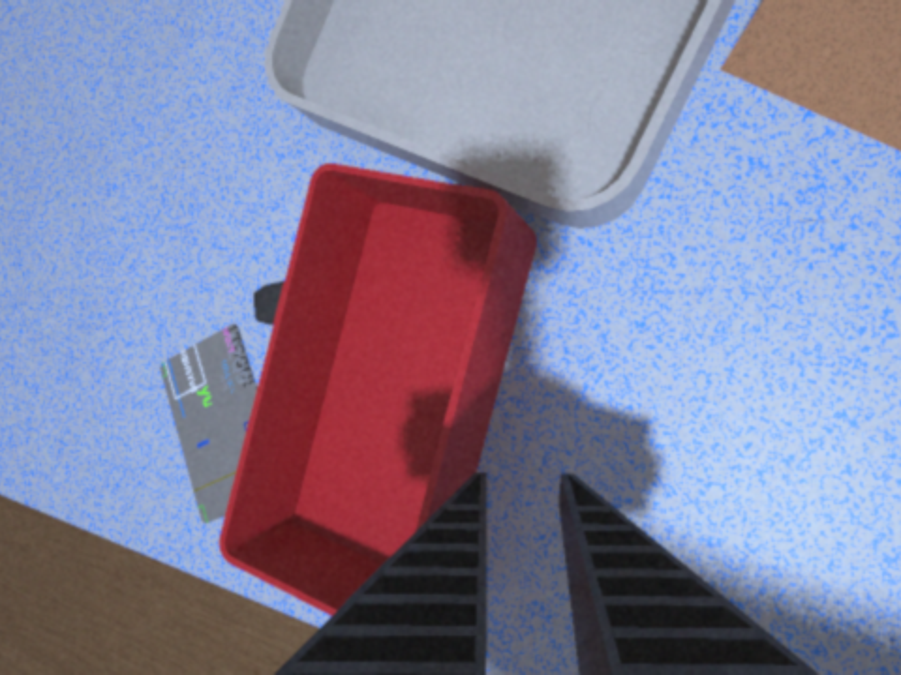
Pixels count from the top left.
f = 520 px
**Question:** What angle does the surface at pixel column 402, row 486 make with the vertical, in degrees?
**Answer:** 90

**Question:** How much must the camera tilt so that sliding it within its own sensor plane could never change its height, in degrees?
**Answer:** 23

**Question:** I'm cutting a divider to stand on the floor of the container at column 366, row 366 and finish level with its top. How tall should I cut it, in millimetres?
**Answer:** 40

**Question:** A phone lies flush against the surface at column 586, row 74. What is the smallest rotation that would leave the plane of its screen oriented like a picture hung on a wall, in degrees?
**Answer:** 90

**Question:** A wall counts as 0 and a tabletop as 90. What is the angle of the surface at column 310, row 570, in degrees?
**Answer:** 0

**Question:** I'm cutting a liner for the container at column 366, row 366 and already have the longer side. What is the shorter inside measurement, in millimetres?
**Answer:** 75

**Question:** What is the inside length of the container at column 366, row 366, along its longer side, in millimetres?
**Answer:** 151

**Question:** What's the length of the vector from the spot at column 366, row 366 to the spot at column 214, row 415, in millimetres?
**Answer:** 90

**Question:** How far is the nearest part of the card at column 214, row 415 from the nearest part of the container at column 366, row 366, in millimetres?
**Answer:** 7

